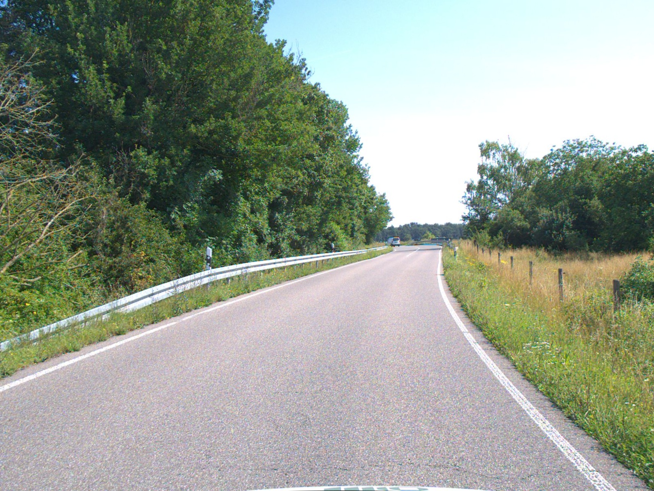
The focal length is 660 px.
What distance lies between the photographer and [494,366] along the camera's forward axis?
27.0 ft

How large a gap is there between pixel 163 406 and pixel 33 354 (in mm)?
2904

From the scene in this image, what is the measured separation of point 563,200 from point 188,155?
2342 inches

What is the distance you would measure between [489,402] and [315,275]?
21.9 meters

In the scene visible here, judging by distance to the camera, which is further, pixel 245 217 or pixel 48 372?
pixel 245 217

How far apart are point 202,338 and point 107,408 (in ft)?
13.7

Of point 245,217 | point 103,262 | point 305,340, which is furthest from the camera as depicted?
point 245,217

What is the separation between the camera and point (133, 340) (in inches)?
392

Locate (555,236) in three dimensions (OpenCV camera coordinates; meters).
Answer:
(23.32, -0.84, 66.76)

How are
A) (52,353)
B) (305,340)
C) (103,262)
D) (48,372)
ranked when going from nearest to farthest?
(48,372)
(52,353)
(305,340)
(103,262)

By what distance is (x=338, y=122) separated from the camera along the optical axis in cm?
4438

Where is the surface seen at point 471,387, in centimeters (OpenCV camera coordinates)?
(153, 143, 699)

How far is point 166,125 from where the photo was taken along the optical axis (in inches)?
826

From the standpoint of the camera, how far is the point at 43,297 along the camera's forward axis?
12.9m

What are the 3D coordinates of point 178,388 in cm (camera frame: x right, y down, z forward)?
(-152, 139, 680)

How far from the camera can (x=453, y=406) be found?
20.3 ft

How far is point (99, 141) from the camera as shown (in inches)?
847

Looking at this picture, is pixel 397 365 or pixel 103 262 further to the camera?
pixel 103 262

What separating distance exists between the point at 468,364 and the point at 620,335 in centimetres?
303

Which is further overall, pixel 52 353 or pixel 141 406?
pixel 52 353

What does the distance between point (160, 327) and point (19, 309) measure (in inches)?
98.3

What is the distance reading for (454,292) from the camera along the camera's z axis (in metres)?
18.9

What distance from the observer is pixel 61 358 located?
8541 mm
